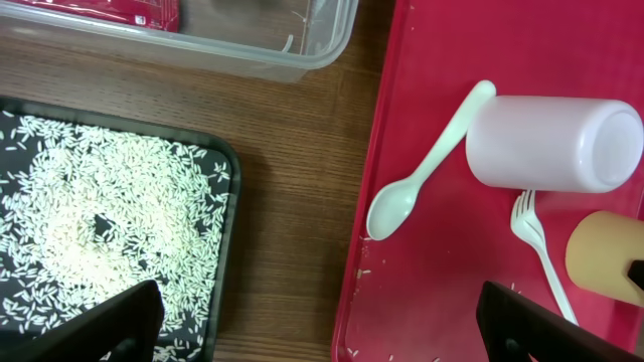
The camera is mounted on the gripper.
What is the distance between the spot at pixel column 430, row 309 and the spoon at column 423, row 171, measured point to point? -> Around 12.2 cm.
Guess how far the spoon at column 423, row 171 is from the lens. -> Around 26.4 cm.
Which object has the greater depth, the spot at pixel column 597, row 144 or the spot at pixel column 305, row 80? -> The spot at pixel column 305, row 80.
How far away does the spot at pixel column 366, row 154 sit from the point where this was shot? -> Around 26.2 cm.
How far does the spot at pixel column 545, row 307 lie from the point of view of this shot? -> Around 30.6 cm.
